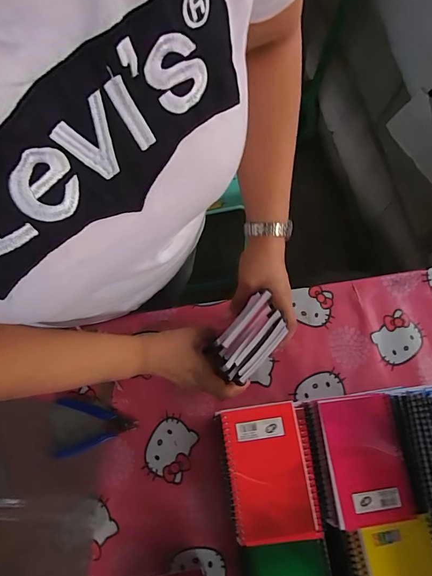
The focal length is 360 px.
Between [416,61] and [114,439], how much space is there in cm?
110.2

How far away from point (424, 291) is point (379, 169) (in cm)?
72.4

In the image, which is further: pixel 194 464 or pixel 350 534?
pixel 194 464

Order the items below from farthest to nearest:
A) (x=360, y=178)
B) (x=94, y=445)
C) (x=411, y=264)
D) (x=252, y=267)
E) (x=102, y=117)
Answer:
(x=360, y=178) > (x=411, y=264) > (x=94, y=445) > (x=252, y=267) > (x=102, y=117)

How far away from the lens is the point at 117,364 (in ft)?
1.363

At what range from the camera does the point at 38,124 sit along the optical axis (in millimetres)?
181

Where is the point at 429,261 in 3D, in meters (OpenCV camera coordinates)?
(0.589, -0.068, 1.022)

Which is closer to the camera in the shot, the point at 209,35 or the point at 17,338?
the point at 209,35

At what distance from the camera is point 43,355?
36.7cm

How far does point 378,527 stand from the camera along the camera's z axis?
368 mm

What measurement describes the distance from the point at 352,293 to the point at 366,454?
27.9 cm

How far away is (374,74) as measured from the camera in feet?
3.807

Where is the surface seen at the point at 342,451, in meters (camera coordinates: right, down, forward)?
(0.138, 0.182, 0.382)

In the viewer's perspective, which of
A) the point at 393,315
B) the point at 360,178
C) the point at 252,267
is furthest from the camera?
the point at 360,178

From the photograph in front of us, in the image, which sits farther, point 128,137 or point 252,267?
point 252,267

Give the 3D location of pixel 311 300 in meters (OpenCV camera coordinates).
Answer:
(0.155, 0.023, 0.591)

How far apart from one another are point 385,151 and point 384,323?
30.63 inches

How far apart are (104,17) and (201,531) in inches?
21.85

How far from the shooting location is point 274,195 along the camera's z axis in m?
0.439

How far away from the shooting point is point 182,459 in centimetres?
50.0

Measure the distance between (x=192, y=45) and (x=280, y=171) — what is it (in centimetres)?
24.2

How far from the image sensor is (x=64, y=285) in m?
0.244

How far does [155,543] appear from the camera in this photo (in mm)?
467
